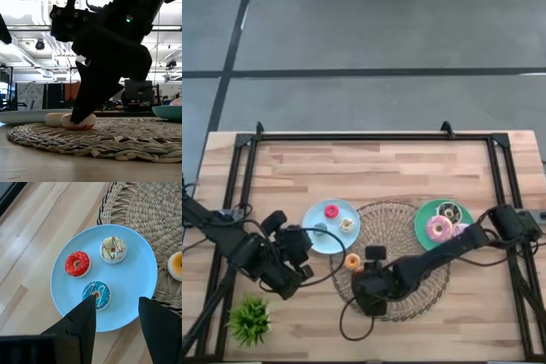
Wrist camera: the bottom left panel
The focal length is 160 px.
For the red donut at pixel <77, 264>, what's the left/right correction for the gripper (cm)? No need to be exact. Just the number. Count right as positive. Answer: -6
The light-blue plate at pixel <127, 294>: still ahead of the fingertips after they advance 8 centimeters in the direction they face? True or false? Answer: true
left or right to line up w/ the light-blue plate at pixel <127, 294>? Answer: right
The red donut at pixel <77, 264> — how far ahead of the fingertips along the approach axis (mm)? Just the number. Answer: 199
